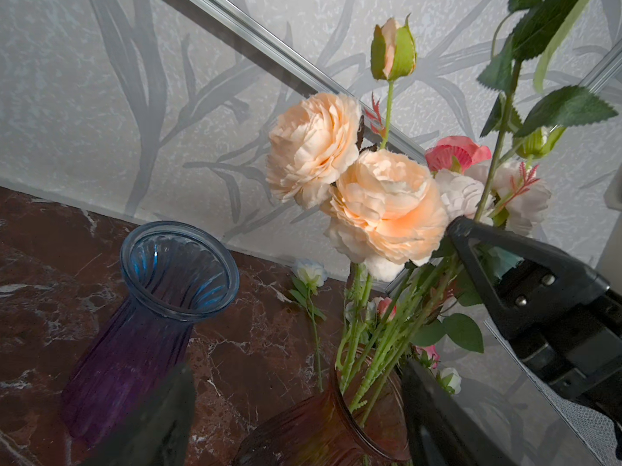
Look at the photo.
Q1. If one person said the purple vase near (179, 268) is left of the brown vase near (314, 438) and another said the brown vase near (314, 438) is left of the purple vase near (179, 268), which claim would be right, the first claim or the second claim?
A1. the first claim

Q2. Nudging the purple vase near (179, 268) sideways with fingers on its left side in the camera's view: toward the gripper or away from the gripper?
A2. toward the gripper

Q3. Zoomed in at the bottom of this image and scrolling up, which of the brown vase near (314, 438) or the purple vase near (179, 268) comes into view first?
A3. the brown vase

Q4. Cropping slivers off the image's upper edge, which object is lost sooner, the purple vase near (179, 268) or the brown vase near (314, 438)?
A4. the purple vase

